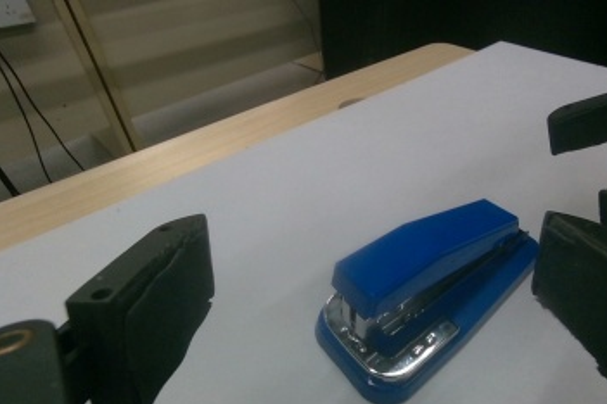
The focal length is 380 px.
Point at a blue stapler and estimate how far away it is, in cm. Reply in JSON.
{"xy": [426, 280], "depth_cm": 15.7}
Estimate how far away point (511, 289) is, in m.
0.20
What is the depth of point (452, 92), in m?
0.40
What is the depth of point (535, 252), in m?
0.21
